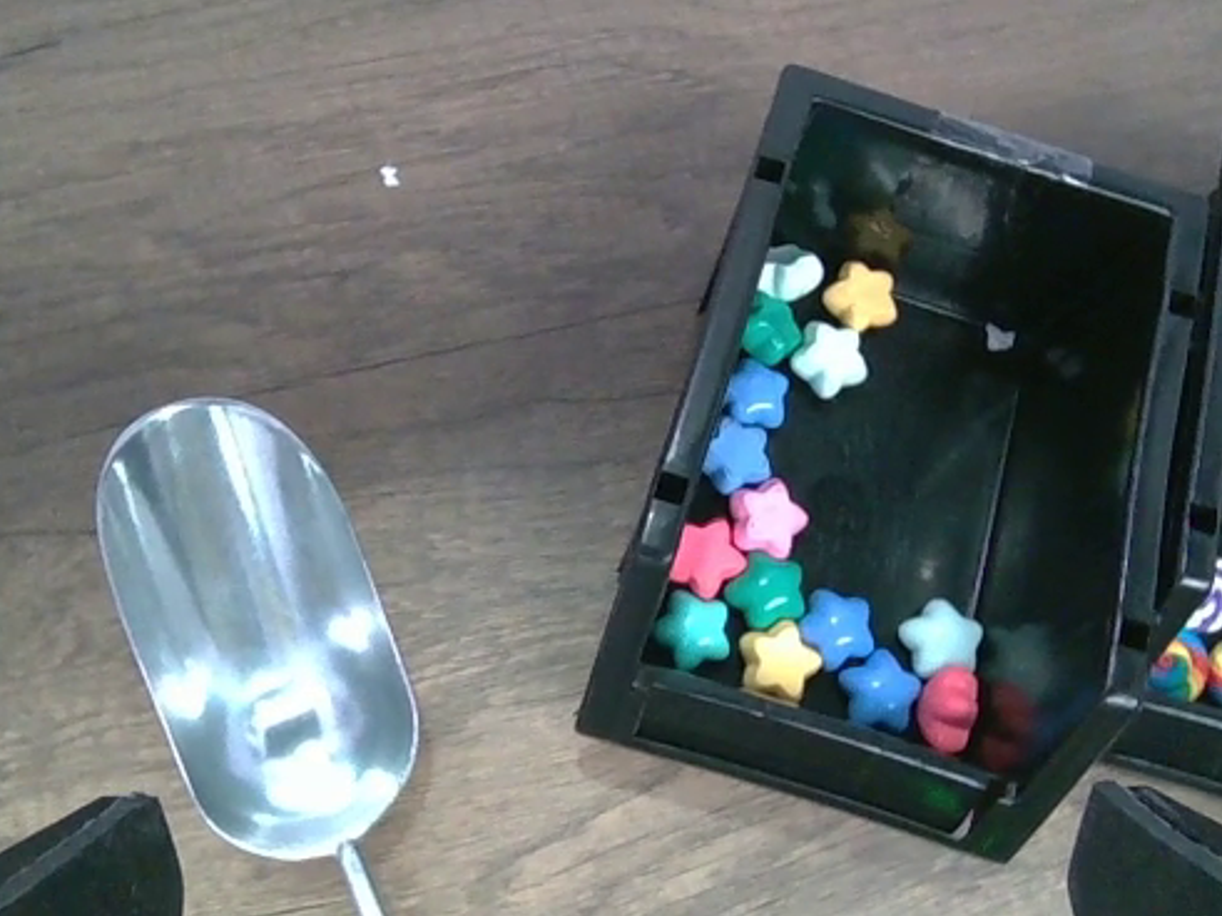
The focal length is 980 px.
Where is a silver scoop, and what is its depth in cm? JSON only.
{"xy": [230, 551], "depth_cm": 24.0}
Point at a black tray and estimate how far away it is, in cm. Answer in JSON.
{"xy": [1034, 481], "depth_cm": 29.6}
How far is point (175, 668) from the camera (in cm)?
23.5
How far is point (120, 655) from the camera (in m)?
0.280
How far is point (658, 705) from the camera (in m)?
0.247
